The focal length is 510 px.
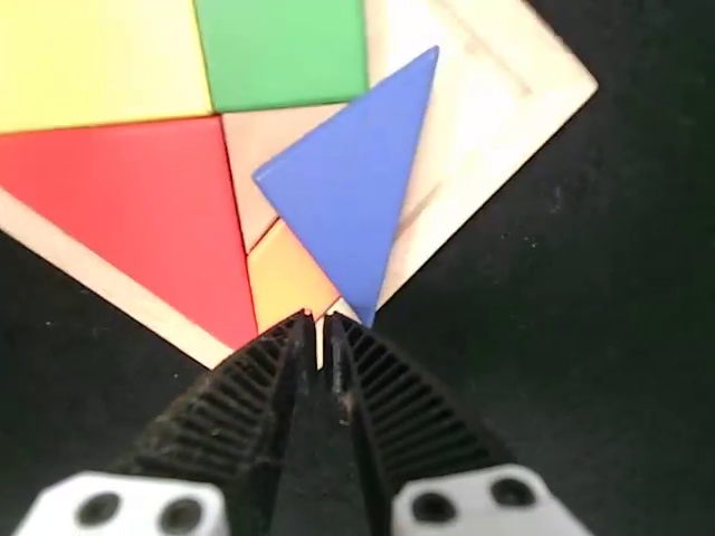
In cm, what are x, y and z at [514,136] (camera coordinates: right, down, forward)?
(4.0, -3.0, 12.6)

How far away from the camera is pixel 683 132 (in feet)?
0.415

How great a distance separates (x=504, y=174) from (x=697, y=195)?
0.052 metres

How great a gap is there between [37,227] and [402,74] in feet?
0.334

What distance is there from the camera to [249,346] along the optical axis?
0.113 meters

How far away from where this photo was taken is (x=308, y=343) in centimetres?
12.4

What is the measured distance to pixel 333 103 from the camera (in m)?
0.121

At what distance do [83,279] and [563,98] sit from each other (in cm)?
13.3

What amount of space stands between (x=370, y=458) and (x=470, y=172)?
2.96 inches

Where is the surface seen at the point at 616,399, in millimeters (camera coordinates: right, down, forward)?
(82, 43, 158)

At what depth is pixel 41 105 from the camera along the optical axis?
0.120 meters

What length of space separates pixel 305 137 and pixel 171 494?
0.081 m

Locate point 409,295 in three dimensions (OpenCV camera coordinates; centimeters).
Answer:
(1.7, 1.0, 14.5)

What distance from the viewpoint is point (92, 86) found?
11.9cm

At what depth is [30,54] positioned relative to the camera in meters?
0.116

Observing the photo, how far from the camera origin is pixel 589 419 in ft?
0.530

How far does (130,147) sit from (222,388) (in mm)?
65

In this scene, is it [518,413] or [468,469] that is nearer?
[468,469]

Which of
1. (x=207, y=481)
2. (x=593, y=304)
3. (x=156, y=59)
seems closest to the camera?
(x=207, y=481)

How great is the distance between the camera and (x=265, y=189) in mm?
125

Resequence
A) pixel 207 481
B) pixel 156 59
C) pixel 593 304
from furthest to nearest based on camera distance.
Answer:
pixel 593 304 > pixel 156 59 > pixel 207 481

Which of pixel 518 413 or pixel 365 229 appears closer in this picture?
pixel 365 229

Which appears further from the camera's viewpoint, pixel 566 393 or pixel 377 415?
pixel 566 393
